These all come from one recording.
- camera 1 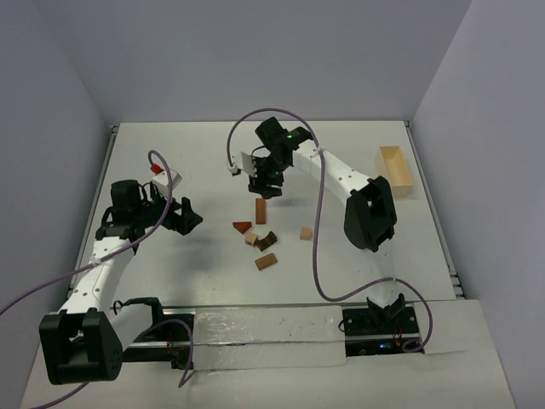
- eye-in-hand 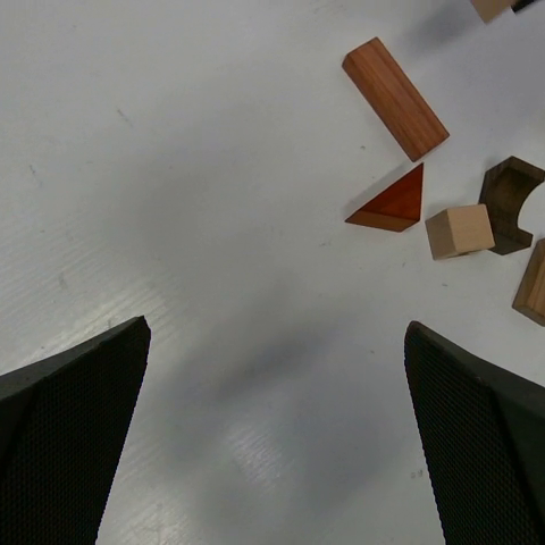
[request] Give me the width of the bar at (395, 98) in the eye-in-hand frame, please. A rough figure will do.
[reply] 0.03 metres
